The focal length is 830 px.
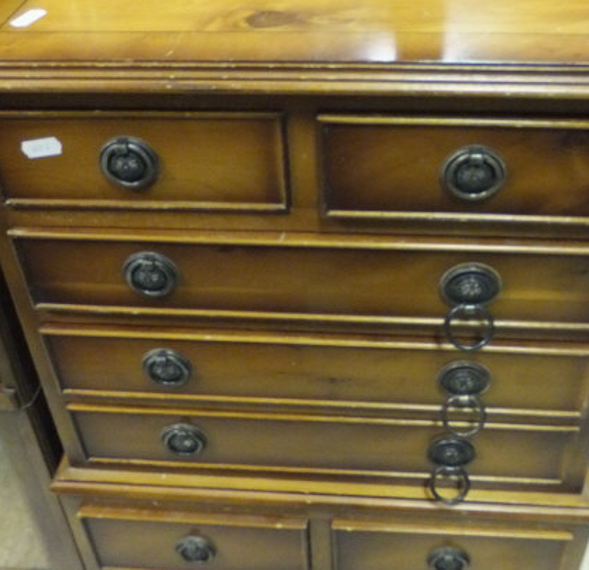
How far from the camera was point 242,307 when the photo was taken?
794 millimetres

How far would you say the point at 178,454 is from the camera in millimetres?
924

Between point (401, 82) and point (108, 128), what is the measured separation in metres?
0.25

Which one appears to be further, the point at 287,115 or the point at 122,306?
the point at 122,306

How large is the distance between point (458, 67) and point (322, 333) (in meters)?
0.29

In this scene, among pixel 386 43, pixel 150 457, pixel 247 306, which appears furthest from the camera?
pixel 150 457

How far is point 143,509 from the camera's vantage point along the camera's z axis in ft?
3.18

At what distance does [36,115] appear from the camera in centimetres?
69

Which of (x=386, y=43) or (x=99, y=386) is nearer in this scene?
(x=386, y=43)

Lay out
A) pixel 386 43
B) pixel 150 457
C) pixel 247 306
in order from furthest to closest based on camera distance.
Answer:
pixel 150 457
pixel 247 306
pixel 386 43

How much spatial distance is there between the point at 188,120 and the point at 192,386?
30cm

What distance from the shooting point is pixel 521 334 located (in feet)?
2.53

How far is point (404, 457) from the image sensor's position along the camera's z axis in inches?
35.1

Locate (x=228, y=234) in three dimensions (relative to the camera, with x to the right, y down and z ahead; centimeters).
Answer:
(-6, -5, 74)

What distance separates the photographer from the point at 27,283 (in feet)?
2.62

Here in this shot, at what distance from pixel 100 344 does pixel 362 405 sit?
0.27 m

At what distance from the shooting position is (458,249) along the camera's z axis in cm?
72

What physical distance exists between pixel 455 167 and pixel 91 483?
561mm

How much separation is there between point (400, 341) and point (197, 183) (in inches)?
9.7

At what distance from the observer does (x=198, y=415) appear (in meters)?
0.88

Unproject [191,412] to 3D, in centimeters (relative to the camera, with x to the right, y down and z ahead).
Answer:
(-11, 14, 88)

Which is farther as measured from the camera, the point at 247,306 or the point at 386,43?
the point at 247,306

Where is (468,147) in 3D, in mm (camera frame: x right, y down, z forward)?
(139, -110, 659)
